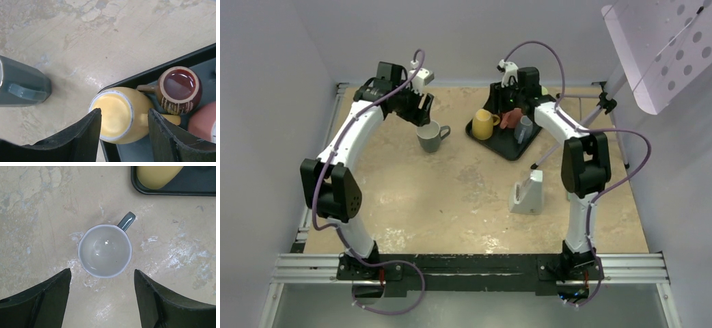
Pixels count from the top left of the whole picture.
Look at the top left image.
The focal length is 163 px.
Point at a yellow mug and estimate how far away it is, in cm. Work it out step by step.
Pixel: (115, 109)
Edge pixels: (114, 143), (125, 87)
Size in pixels = √((125 - 114)² + (143 - 87)²) = 57 px
Real size ≈ 6.6 cm
Depth = focal length × real size / size in pixels = 163 × 6.6 / 57 = 18.9 cm
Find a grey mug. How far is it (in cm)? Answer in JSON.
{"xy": [4, 84], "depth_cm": 22.6}
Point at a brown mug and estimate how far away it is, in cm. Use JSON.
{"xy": [180, 88], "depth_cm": 18.0}
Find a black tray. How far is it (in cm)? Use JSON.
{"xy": [188, 60], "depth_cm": 24.7}
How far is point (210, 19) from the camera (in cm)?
26.4
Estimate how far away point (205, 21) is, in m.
0.266
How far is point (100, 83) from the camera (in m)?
0.305
